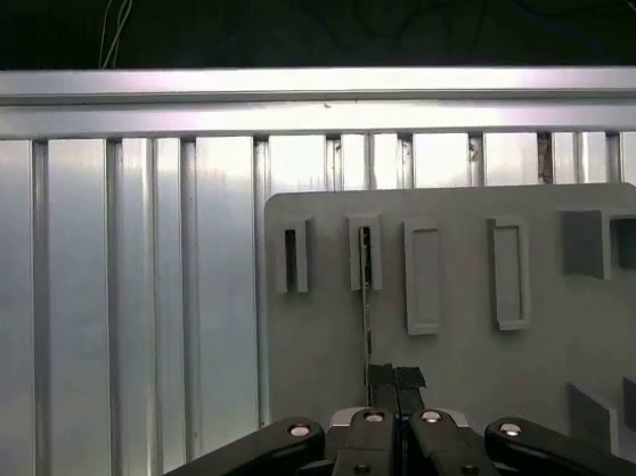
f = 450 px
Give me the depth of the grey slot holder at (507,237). 24 centimetres
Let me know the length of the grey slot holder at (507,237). 6 centimetres
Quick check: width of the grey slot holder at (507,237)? 2 centimetres
